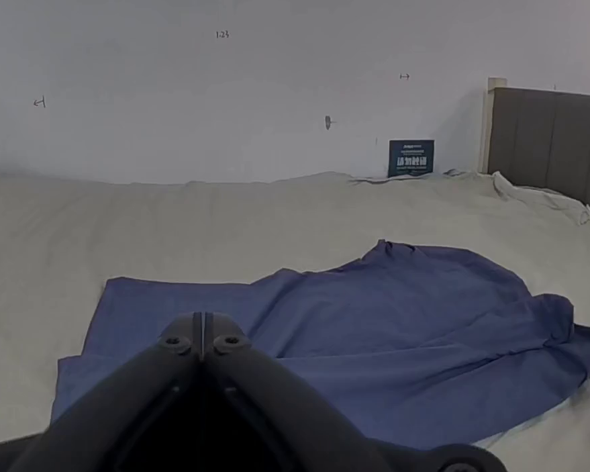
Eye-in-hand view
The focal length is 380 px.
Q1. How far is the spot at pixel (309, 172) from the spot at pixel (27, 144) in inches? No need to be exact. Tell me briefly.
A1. That's roughly 39 inches.

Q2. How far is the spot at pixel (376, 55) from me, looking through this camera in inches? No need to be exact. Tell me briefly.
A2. The depth is 45 inches.

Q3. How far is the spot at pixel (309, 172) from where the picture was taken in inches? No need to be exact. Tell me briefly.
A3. Depth: 49 inches.

